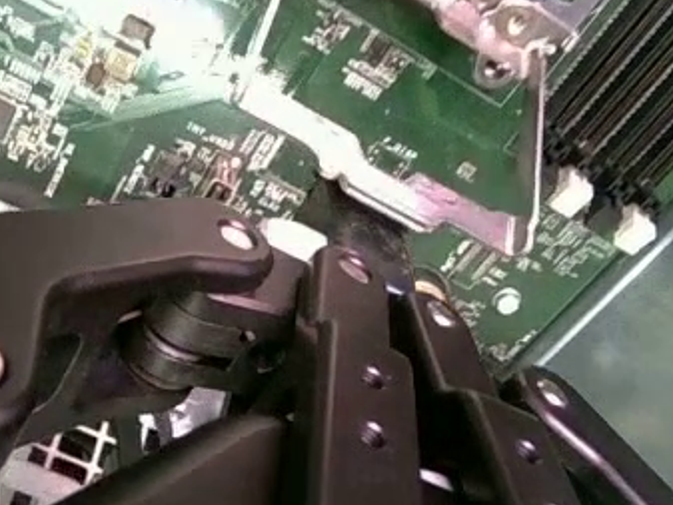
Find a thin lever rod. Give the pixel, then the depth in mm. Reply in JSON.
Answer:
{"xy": [538, 120], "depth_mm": 190}

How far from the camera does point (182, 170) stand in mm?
204

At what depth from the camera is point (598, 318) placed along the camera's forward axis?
221 mm

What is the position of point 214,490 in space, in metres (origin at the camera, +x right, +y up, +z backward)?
(-0.012, -0.023, -0.075)

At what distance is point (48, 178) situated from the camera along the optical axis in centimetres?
20.5

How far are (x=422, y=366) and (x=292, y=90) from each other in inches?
3.95

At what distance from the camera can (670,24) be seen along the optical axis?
0.185 m

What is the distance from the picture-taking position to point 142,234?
0.102 meters

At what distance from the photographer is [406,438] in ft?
0.284

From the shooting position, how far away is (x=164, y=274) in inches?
3.91

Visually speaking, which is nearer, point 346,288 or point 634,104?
point 346,288

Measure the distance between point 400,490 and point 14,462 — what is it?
0.371 feet

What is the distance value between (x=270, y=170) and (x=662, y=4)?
99 mm

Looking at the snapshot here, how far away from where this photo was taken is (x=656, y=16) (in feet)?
0.607

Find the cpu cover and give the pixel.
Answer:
(392, 184)

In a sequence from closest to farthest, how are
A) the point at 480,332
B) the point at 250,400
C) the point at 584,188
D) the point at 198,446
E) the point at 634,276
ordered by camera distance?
the point at 198,446
the point at 250,400
the point at 584,188
the point at 634,276
the point at 480,332

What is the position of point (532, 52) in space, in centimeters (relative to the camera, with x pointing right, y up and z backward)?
(4.5, 4.6, -18.8)

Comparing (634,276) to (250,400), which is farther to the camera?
(634,276)

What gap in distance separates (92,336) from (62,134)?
0.116 meters
